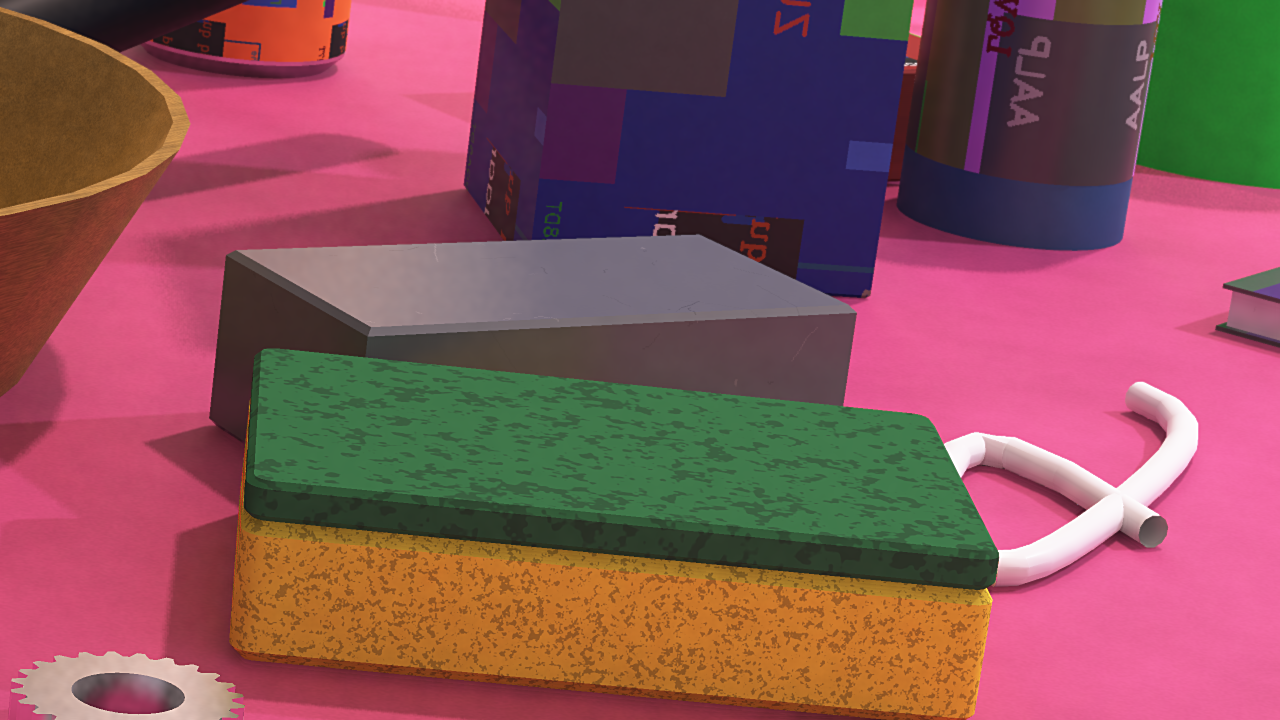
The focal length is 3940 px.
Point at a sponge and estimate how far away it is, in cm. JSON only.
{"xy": [607, 539], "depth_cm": 56.2}
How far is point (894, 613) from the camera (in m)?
0.57
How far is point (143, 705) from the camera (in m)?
0.54
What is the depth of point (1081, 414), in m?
0.75
